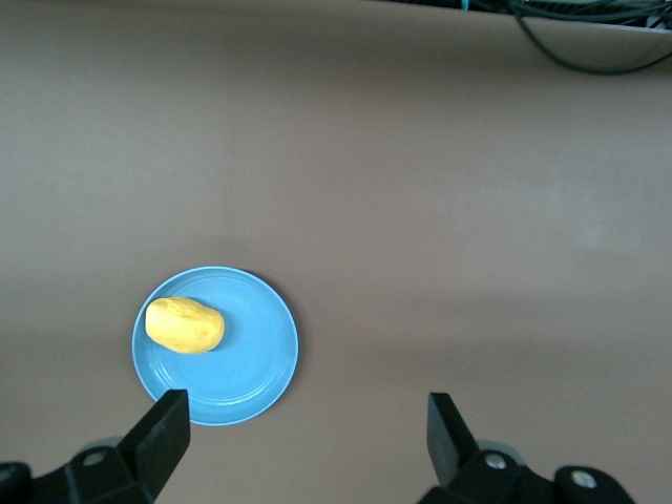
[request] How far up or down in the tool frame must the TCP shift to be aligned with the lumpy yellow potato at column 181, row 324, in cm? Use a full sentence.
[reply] The TCP, moving up or down in gripper coordinates to center on the lumpy yellow potato at column 181, row 324, needs to go 5.4 cm down.
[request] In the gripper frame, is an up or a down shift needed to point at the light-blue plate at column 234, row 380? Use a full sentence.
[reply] For pointing at the light-blue plate at column 234, row 380, the required vertical shift in the end effector's frame is down.
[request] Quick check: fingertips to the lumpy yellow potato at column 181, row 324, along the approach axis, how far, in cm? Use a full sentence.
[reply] The along-axis distance from the fingertips to the lumpy yellow potato at column 181, row 324 works out to 28.9 cm.
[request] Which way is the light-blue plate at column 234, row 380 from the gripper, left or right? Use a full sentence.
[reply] The light-blue plate at column 234, row 380 lies to the gripper's left.
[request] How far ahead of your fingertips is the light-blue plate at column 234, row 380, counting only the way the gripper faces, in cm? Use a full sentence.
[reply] Along where the gripper points, the separation between its tips and the light-blue plate at column 234, row 380 is 33.2 cm.
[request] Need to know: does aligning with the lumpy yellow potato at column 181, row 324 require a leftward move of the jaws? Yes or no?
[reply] Yes
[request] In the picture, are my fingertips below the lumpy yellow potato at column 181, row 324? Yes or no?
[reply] Yes.
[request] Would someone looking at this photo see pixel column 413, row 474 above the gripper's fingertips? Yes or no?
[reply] No.
